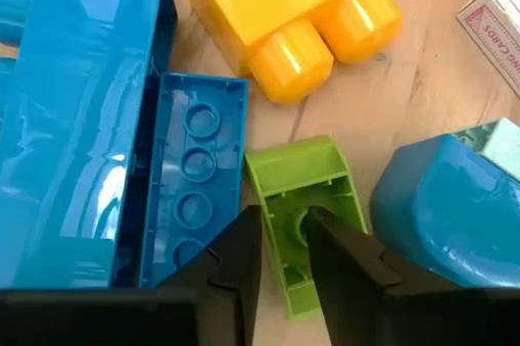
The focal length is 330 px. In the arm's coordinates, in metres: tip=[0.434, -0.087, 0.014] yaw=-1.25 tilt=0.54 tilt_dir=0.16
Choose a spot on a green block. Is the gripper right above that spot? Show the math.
Green block: pixel (498, 140)
Where the gripper would land: (282, 223)
Offset right in the image ≈ 0.069 m
Offset up in the image ≈ 0.027 m
Image right, in the arm's axes = (cos(yaw), sin(yaw)) = (cos(-1.25), sin(-1.25)) = (0.315, -0.949)
Image up, in the arm's axes = (-sin(yaw), cos(yaw)) = (0.949, 0.315)
Move = offset right · image right + offset up · image up = 0.069 · (0.315, -0.949) + 0.027 · (0.949, 0.315) = (0.047, -0.057) m
New position = tip + move = (0.434, -0.087) + (0.047, -0.057) = (0.481, -0.144) m
Length of the move = √(0.047² + (-0.057)²) = 0.074 m
Lined up (within 0.02 m)? 0.074 ≥ 0.02, so no
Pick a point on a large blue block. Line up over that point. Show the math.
Large blue block: pixel (460, 217)
Where the gripper would land: (282, 223)
Offset right in the image ≈ 0.054 m
Offset up in the image ≈ 0.001 m
Image right, in the arm's axes = (cos(yaw), sin(yaw)) = (cos(-1.25), sin(-1.25)) = (0.315, -0.949)
Image up, in the arm's axes = (-sin(yaw), cos(yaw)) = (0.949, 0.315)
Move = offset right · image right + offset up · image up = 0.054 · (0.315, -0.949) + 0.001 · (0.949, 0.315) = (0.018, -0.051) m
New position = tip + move = (0.434, -0.087) + (0.018, -0.051) = (0.452, -0.138) m
Length of the move = √(0.018² + (-0.051)²) = 0.054 m
Lined up to begin with (within 0.02 m)? 0.054 ≥ 0.02, so no
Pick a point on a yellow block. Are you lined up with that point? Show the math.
Yellow block: pixel (271, 18)
Where the gripper would land: (282, 223)
Offset right in the image ≈ -0.007 m
Offset up in the image ≈ 0.065 m
Image right, in the arm's axes = (cos(yaw), sin(yaw)) = (cos(-1.25), sin(-1.25)) = (0.315, -0.949)
Image up, in the arm's axes = (-sin(yaw), cos(yaw)) = (0.949, 0.315)
Move = offset right · image right + offset up · image up = -0.007 · (0.315, -0.949) + 0.065 · (0.949, 0.315) = (0.059, 0.027) m
New position = tip + move = (0.434, -0.087) + (0.059, 0.027) = (0.493, -0.060) m
Length of the move = √(0.059² + 0.027²) = 0.065 m
Lined up (within 0.02 m)? 0.065 ≥ 0.02, so no
